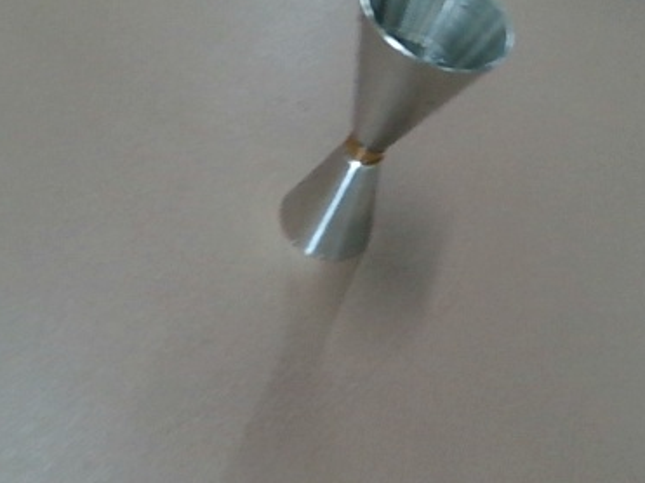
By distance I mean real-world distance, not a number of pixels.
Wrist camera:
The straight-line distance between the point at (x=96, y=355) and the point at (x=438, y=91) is 14.6 cm.
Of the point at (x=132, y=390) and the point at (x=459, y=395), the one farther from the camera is the point at (x=459, y=395).
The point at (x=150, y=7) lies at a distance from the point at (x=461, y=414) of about 24.4 cm.
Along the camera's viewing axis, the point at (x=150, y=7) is 33.7 cm out.
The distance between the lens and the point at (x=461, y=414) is 26.5 cm.
